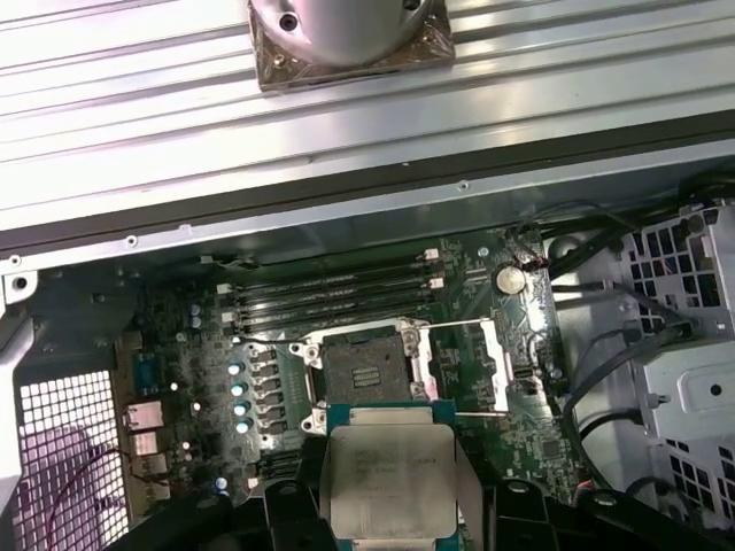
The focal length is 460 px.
Input: Kindly provide the distance between point <277, 123> and the chip at <391, 482>. (in m) Digits only.
Output: 0.30
Input: Tell me the distance from the viewpoint to the cover at <465, 365>. (in m) Digits only.
Output: 0.33
Input: How far away does the chip at <391, 482> sit from the point where this was shot? (in m) Digits only.
Output: 0.16
Input: Measure the cover at <465, 365> to point <115, 324>, straight line. (in m) Digits only.
Output: 0.23
